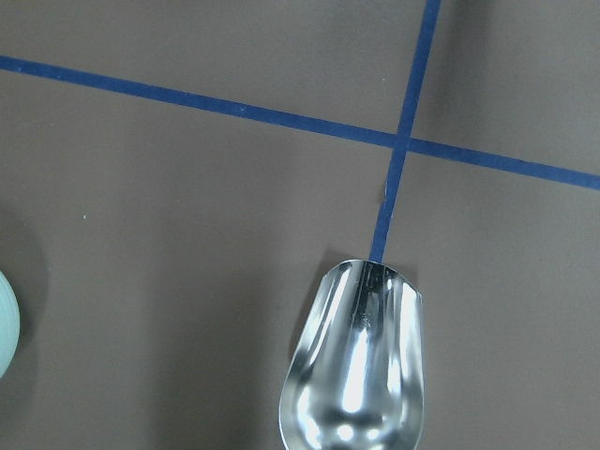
Input: Estimate, in the real 3D scene, the distance from the spot at pixel 22,75 to the table near 216,225.
[A] 3.8 inches [B] 7.2 inches [C] 13.6 inches
Output: B
Input: What depth does the camera see the table near 216,225 at?
[A] 6.9 inches [B] 12.7 inches
Output: B
Input: Give me the depth of the spot at pixel 298,67.
[A] 8.4 inches [B] 12.3 inches [C] 18.1 inches [D] 26.7 inches
Output: B
Input: Tell me the distance between the spot at pixel 298,67 and the spot at pixel 61,297.
[A] 15.2 inches [B] 9.8 inches [C] 23.6 inches
Output: B
